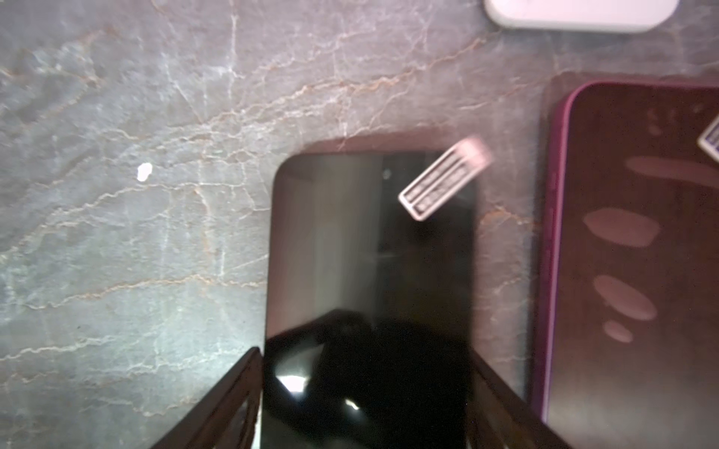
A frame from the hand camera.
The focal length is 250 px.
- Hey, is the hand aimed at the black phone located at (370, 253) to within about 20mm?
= No
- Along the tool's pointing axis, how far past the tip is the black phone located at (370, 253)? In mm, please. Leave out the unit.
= 11
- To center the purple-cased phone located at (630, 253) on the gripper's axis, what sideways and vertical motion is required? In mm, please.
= 96 to the right and 38 up
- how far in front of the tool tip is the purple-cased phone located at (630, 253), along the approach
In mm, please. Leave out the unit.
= 10
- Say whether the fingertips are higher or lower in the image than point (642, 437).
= Higher
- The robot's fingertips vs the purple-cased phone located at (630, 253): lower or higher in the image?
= Lower
